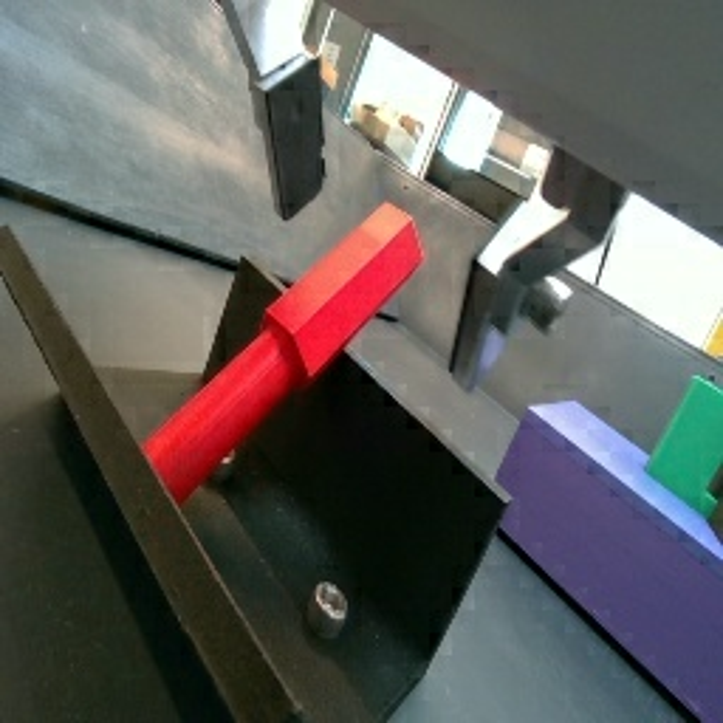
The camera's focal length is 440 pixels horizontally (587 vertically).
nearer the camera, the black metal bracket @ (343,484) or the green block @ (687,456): black metal bracket
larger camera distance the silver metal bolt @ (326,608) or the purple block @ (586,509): purple block
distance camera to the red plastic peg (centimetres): 12.3
